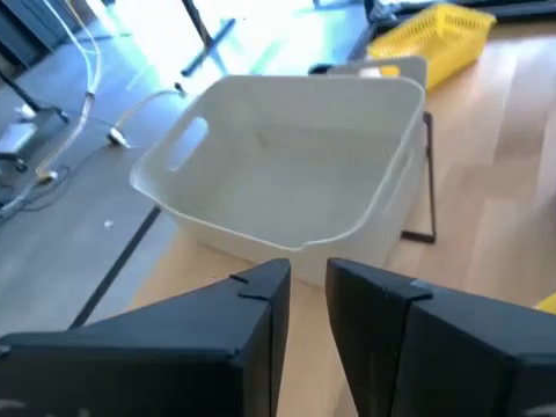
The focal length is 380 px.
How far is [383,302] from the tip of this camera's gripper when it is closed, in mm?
40

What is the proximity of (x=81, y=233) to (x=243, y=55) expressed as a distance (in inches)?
59.71

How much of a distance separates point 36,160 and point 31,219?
61.9 centimetres

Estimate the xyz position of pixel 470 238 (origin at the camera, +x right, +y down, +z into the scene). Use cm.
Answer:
(21.9, 3.4, 42.6)

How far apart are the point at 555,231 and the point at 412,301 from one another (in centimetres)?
43.3

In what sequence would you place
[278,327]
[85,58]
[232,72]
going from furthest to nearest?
[85,58], [232,72], [278,327]

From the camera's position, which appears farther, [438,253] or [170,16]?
[170,16]

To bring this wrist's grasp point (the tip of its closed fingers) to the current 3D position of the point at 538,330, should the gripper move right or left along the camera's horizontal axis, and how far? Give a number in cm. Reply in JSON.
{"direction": "right", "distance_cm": 2.6}

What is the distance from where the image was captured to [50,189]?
225.4 cm

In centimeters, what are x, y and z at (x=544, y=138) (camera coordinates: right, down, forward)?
(34.4, -9.0, 48.2)

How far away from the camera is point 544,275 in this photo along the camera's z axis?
373 mm

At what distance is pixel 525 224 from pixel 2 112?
372.1 cm

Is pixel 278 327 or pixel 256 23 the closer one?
pixel 278 327

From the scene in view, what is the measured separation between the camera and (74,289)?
162.3 cm

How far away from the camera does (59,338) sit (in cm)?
3.6

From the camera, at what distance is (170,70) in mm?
2738

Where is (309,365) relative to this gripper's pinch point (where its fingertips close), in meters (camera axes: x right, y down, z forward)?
(0.024, 0.143, 0.278)

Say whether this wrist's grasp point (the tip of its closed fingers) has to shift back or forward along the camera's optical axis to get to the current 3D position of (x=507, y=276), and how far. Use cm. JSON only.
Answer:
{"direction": "forward", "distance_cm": 27.5}

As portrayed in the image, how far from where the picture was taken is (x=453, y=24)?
63.3cm

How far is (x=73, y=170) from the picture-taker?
229.0cm

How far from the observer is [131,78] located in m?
2.894

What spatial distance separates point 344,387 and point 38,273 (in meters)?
1.862

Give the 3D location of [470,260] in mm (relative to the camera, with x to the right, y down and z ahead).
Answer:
(211, 56, 409)

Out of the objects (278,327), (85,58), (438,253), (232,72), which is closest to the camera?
(278,327)

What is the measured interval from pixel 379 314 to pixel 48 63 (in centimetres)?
455.1

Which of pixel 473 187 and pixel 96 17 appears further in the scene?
pixel 96 17

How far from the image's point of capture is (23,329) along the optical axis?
1.563 metres
